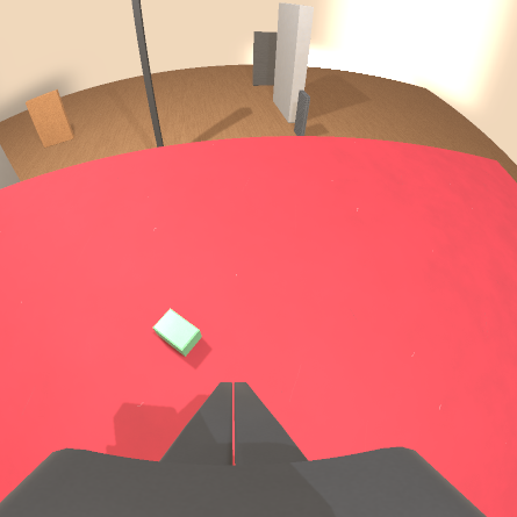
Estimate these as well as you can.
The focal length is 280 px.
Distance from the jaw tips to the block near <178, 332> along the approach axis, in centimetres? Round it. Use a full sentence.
Ignoring sideways offset, the block near <178, 332> is ahead of the fingertips along the gripper's pointing direction by 8 cm.

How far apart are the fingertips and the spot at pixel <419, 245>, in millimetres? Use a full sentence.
From the end effector fingertips to the spot at pixel <419, 245> it is 285 mm.

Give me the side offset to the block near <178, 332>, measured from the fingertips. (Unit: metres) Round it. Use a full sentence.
To line the gripper up with the block near <178, 332>, it needs to move 0.04 m to the left.

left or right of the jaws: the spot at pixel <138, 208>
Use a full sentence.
With respect to the fingers, the spot at pixel <138, 208> is located on the left.

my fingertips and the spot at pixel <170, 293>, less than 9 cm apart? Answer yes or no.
No

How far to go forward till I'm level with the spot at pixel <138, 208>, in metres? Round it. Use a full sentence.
Projected onto the approach axis, the distance from the fingertips to the spot at pixel <138, 208> comes to 0.18 m.

